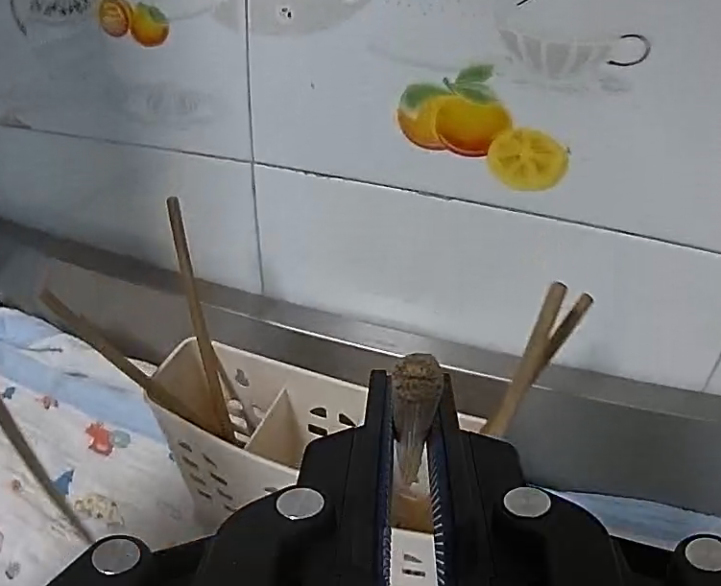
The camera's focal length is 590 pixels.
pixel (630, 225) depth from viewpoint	12.4 inches
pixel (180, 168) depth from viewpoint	16.1 inches
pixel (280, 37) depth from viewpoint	12.8 inches
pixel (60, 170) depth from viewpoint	18.1 inches
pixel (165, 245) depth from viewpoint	18.1 inches
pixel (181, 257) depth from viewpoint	13.4 inches
